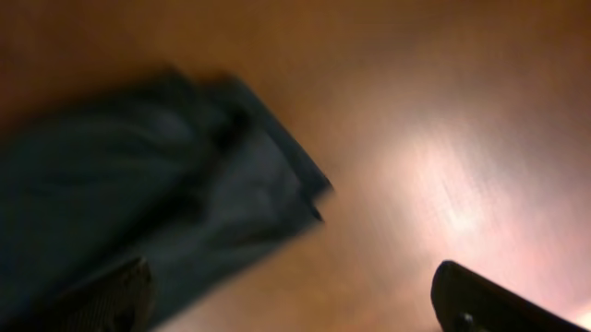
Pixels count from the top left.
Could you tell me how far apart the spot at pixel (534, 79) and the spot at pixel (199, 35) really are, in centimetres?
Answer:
29.6 cm.
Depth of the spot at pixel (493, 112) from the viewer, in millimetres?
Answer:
275 mm.
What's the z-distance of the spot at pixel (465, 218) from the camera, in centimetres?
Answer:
30.5 cm.
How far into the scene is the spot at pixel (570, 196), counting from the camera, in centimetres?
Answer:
30.6 cm.
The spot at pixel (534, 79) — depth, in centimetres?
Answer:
26.9 cm.
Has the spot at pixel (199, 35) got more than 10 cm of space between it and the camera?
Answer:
Yes.
